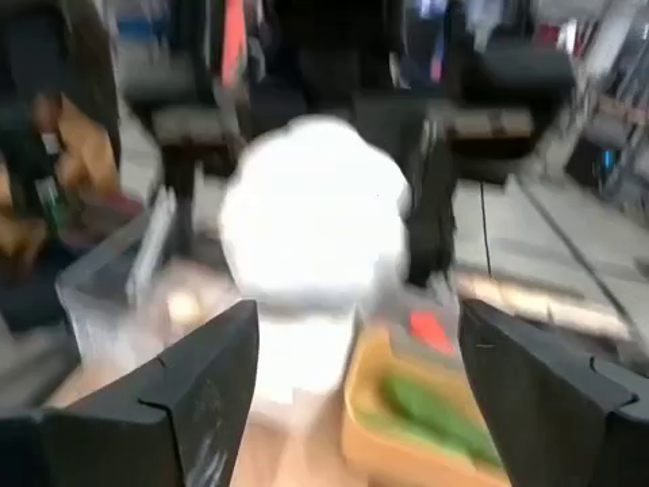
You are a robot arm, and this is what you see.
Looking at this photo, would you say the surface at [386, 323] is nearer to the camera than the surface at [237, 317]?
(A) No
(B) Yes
A
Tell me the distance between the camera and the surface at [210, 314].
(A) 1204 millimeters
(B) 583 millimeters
B
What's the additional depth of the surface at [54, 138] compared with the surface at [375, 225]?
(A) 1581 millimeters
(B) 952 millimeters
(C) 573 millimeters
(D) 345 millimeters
B
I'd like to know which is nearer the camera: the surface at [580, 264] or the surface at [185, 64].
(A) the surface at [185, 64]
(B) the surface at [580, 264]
A
